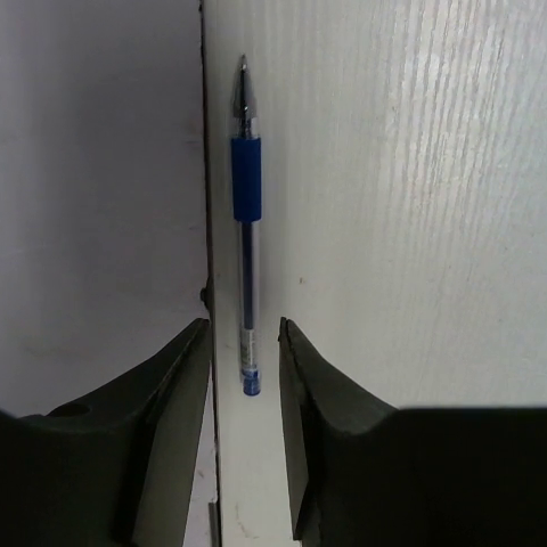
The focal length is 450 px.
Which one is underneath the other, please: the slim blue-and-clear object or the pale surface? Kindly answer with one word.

Surface

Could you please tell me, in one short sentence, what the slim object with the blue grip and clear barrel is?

It is a pen.

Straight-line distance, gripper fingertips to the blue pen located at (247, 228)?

42 millimetres

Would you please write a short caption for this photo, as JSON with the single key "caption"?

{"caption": "A pen with a blue grip lies on a pale surface, with two dark gripper fingers near its lower end."}

